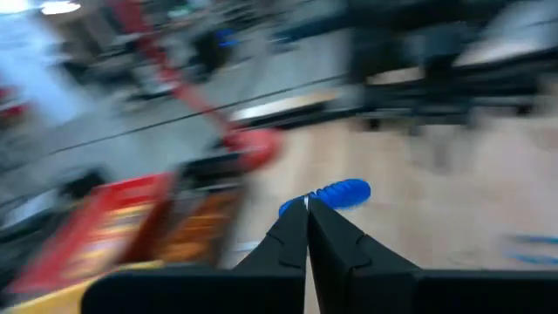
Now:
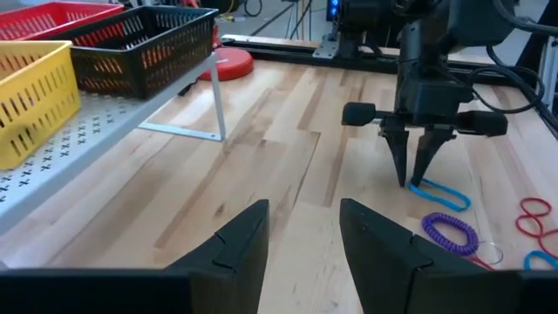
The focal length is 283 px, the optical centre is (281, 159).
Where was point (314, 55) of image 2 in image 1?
[332, 111]
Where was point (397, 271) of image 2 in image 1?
on the gripper
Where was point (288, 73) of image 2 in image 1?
[315, 139]
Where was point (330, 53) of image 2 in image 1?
[346, 103]
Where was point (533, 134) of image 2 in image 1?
out of view
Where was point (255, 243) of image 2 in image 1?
on the gripper
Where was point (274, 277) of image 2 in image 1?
out of view
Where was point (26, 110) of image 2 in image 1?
out of view
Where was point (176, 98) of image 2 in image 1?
hidden
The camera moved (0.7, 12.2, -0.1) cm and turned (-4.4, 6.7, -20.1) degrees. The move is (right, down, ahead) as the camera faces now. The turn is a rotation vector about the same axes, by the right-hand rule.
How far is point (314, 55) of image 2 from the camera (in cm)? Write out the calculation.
In image 1: (332, 111)
Lens distortion: small
With the camera's turn undone = (332, 111) rotated by (4.4, -6.7, 20.1) degrees = (317, 105)
Disparity in y = 105 - 55 = 50 px
Pixels from centre = 105 - 159 = -54 px
Depth = (focal length * move down - pixels from centre * move ahead) / disparity = (283 * 12.2 - (-54) * (-0.1)) / 50 = (3452.6 - 5.4) / 50 = 3447.2 / 50 = 68.9 cm
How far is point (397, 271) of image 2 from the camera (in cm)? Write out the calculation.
In image 1: it moves with the camera, so can't triangulate
Depth by eye: about 6.7 cm
